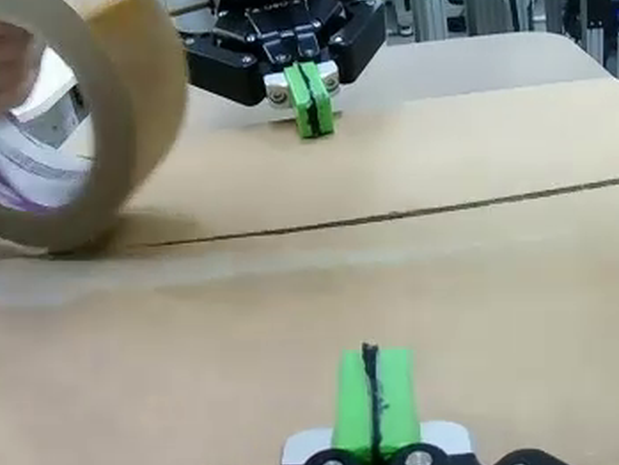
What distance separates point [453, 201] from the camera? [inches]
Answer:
Depth: 9.7 in.
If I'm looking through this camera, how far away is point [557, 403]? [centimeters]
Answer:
It's roughly 15.6 cm from the lens.
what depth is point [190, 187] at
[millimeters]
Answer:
It's roughly 294 mm from the lens.
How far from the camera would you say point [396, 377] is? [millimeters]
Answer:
Its depth is about 134 mm.
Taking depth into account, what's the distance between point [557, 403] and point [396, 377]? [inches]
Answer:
Roughly 2.1 in.
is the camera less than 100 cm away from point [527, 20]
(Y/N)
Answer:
N
